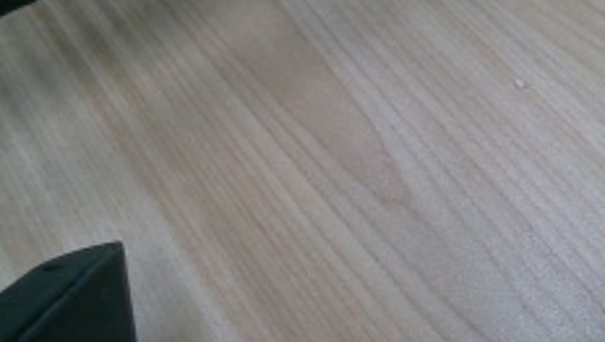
**How far into the scene is point column 397, row 16, counting from the camera?**
~13.1 centimeters

**Am I right that point column 69, row 296 is closer to the camera than point column 535, row 66, or not? True or false?**
true

**What distance separates point column 92, row 92 from point column 397, row 16?**
~6.9 centimeters

